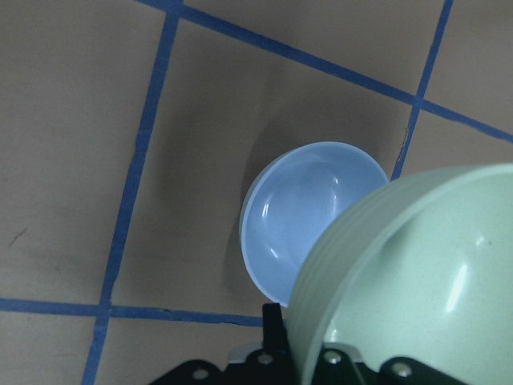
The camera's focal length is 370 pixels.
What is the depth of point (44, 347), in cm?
29.1
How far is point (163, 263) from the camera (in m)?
0.310
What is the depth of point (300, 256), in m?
0.337
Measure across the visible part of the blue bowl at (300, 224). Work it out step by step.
Actual size ≈ 12.0 cm
Opposite edges: (248, 271), (350, 145)
Apparent size = √((350 - 248)² + (271 - 145)²) = 162 px
